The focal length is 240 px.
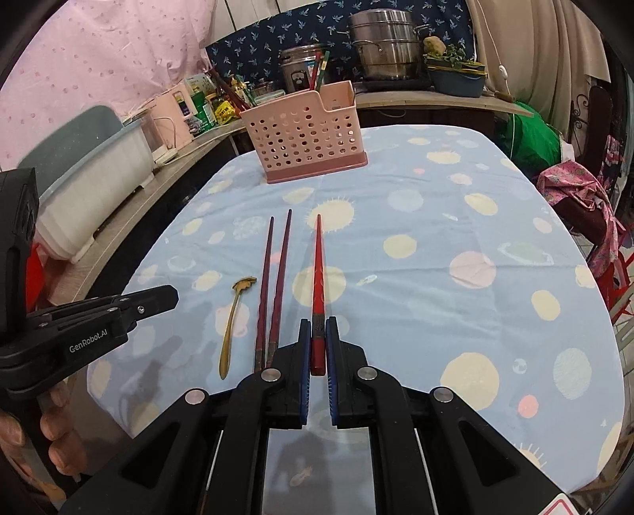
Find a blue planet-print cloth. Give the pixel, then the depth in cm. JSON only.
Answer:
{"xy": [436, 277], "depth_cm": 20.9}

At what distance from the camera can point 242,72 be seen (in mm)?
1045

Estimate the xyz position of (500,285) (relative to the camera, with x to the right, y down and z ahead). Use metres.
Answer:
(0.168, 0.018, 0.182)

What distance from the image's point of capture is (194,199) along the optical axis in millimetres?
493

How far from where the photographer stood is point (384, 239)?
0.259 m

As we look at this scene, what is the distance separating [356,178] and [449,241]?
0.609ft

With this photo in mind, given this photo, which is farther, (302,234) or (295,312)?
(302,234)

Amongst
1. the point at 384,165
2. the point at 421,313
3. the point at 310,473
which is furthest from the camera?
the point at 384,165

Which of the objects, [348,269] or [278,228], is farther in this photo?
[278,228]

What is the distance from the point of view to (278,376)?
7.3 cm

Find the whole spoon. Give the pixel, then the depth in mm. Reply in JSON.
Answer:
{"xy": [246, 283], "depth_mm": 265}

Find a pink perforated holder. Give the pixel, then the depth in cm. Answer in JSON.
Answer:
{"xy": [305, 134], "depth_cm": 35.3}

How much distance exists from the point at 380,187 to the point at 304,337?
27.9 cm

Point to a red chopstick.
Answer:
(317, 269)

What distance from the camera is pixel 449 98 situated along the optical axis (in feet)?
1.940

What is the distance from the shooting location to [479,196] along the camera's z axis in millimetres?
267

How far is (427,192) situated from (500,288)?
16.7 cm

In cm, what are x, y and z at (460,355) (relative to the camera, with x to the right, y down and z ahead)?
(10.9, 6.8, 15.7)

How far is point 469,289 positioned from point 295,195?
27.9 centimetres

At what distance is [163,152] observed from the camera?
25.07 inches

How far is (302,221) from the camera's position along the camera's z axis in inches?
12.53
